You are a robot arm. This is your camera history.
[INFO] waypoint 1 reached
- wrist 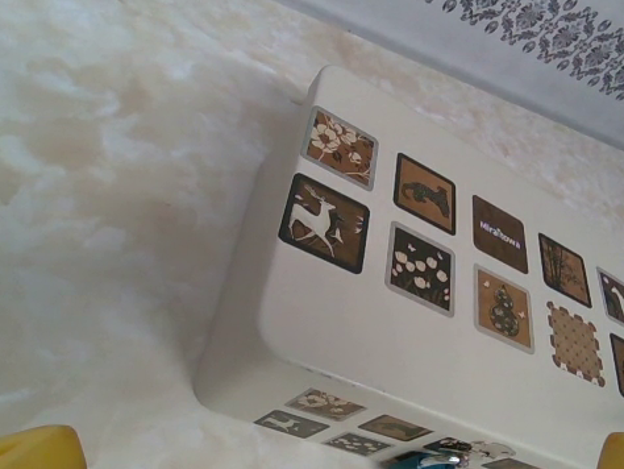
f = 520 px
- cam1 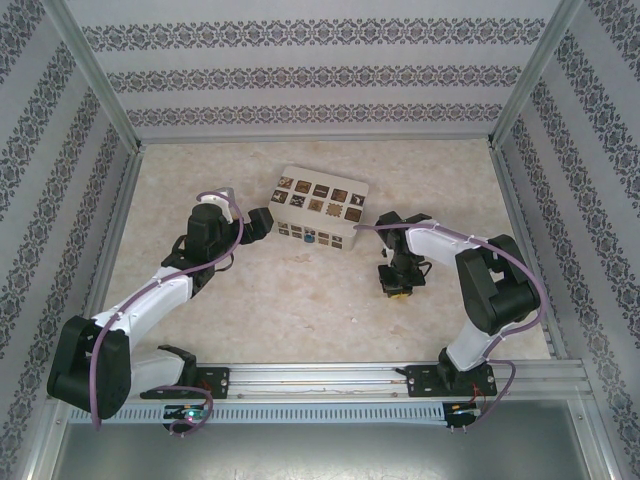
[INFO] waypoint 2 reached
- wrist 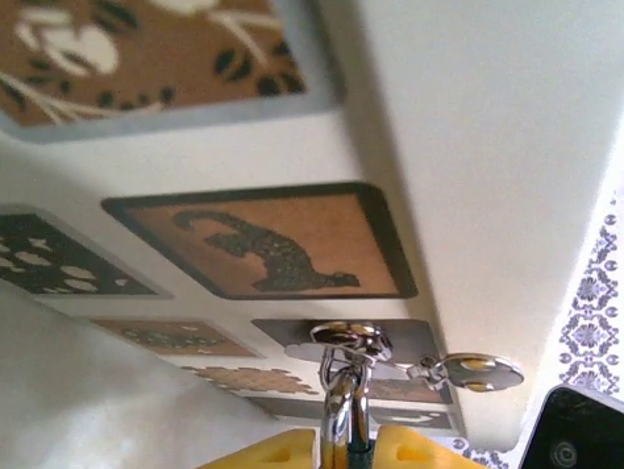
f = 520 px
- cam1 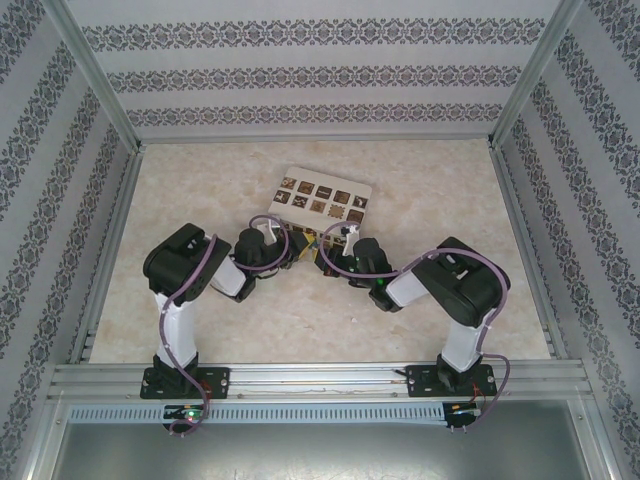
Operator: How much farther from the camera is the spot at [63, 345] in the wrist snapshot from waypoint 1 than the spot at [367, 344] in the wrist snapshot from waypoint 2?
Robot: 14.0 centimetres
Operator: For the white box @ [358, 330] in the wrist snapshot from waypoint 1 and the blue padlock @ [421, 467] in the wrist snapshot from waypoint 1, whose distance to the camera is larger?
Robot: the blue padlock
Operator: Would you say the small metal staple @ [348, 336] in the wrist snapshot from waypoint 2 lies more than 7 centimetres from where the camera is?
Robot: yes
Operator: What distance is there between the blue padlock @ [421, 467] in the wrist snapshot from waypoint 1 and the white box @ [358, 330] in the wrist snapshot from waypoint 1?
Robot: approx. 9.2 centimetres
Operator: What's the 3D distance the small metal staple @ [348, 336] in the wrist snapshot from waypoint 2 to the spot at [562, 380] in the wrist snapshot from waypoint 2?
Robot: approx. 65.1 centimetres
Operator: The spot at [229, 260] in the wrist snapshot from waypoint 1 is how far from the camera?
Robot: approx. 29.3 centimetres
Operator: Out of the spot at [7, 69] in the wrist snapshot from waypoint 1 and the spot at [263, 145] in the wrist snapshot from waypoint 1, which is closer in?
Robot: the spot at [7, 69] in the wrist snapshot from waypoint 1
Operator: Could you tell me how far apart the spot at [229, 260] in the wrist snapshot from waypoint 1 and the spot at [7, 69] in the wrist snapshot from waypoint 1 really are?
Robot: approx. 15.6 centimetres
